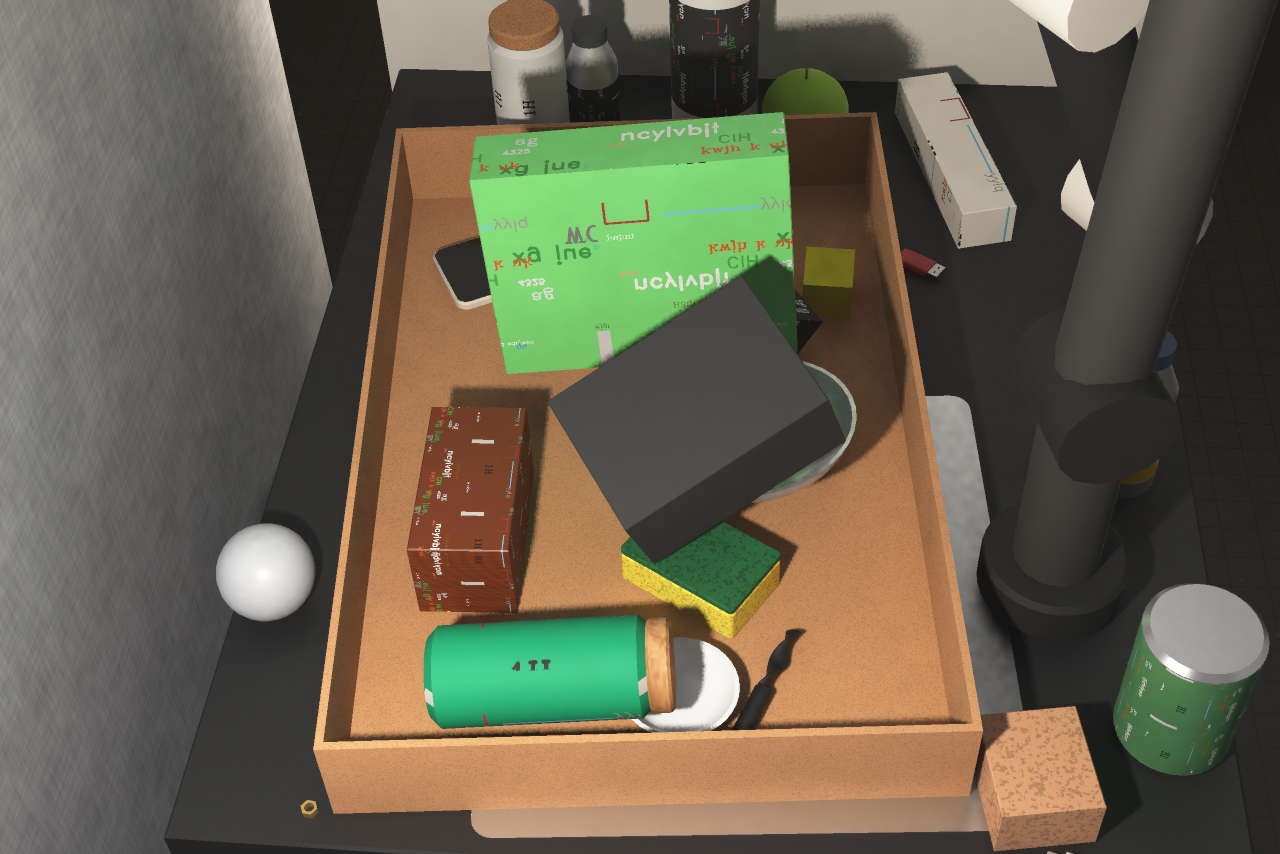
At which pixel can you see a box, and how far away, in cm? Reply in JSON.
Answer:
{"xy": [629, 231], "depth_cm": 118.4}

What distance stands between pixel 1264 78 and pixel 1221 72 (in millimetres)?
2439

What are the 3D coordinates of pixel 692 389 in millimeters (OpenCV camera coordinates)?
(34, -24, 1105)

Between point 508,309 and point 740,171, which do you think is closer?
point 740,171

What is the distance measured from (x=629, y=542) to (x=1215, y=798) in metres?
0.410

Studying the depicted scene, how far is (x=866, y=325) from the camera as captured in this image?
1.361 meters

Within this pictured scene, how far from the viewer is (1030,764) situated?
1043mm

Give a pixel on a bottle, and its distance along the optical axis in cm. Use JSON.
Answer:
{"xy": [592, 73], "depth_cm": 145.4}

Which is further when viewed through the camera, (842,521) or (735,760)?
(842,521)

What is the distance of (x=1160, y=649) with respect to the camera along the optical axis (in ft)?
3.340

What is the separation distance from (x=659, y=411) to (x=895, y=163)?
1.638 ft

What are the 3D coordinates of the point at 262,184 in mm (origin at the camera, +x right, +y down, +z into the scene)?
(-353, -227, 1606)

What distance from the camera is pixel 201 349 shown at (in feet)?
4.787

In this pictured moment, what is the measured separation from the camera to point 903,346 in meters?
1.273

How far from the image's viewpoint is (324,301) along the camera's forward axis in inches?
72.34

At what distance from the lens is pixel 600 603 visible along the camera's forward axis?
1.185m

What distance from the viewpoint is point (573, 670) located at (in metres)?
1.054

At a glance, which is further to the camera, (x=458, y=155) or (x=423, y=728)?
(x=458, y=155)

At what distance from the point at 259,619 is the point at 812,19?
74.5 cm
